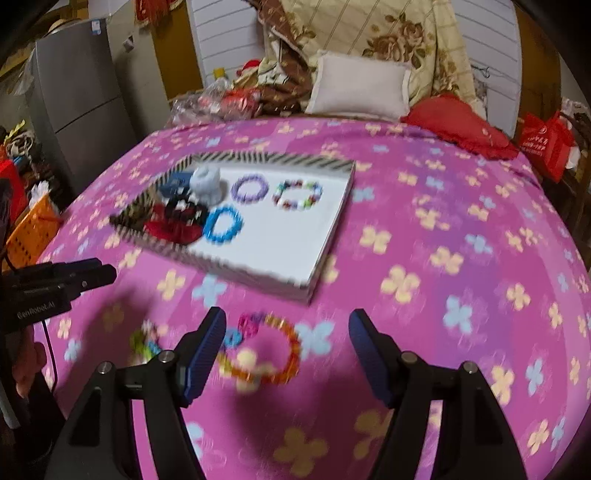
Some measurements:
The photo places the surface at (368, 137) at a depth of 45 cm.
From where the picture was taken, the surface at (425, 209) is about 27 cm away.
By my estimate, the striped tray at pixel (259, 273) is 18 cm from the camera.
